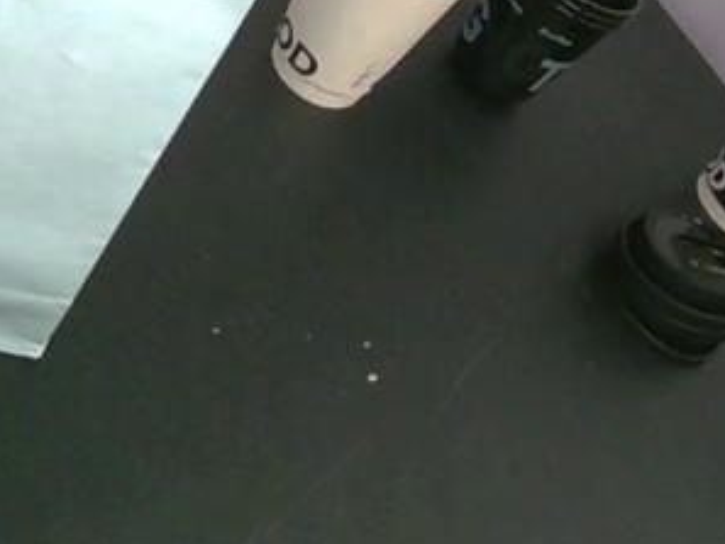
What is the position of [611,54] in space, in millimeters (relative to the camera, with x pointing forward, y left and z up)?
(758, -198, 173)

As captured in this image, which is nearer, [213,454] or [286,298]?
[213,454]

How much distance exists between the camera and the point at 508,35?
58.8cm

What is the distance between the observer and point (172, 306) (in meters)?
0.425

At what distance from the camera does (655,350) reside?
1.902ft

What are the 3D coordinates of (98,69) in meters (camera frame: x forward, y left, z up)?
(0.244, 0.069, 0.053)

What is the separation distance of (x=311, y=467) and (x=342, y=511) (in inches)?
0.88

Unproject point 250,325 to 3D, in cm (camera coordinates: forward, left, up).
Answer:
(44.1, 5.2, -2.4)

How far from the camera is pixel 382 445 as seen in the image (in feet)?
1.455

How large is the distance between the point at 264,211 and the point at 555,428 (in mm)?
185

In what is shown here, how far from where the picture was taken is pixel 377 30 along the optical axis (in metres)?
0.494

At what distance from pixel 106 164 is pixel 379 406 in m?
0.218

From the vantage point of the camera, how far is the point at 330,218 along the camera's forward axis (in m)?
0.505

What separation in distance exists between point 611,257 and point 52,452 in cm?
36.2

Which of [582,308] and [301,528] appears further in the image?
[582,308]

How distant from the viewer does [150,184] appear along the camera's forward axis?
45.5cm

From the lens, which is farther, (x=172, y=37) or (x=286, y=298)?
(x=286, y=298)

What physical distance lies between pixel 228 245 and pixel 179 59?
0.727ft

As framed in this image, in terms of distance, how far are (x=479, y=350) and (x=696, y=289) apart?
139mm

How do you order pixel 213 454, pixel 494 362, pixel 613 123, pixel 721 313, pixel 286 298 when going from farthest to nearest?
1. pixel 613 123
2. pixel 721 313
3. pixel 494 362
4. pixel 286 298
5. pixel 213 454

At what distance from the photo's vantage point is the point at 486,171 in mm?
593

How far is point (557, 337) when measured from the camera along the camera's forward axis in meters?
0.542

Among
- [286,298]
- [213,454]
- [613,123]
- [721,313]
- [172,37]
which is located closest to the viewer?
[172,37]
